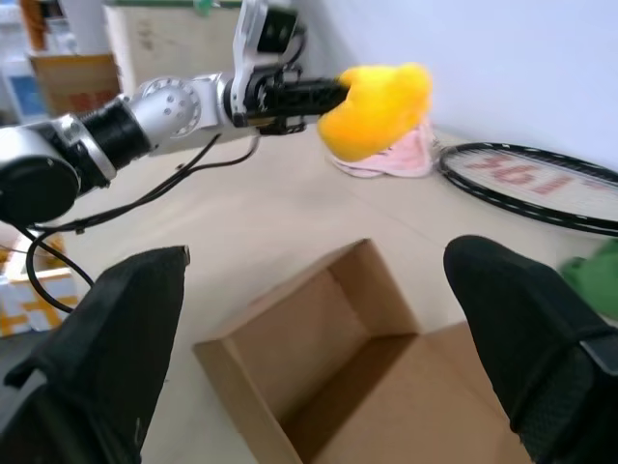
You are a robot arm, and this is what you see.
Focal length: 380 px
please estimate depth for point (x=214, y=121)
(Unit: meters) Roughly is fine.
0.35 m or so.

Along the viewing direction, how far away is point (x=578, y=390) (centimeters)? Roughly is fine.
Somewhere near 6 cm.

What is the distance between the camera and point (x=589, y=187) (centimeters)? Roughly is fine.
It's about 60 cm away.

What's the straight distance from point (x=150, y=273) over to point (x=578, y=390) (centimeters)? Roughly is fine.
Looks like 8 cm.

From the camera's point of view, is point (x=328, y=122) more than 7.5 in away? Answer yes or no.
yes

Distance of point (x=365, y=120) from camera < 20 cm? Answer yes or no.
no

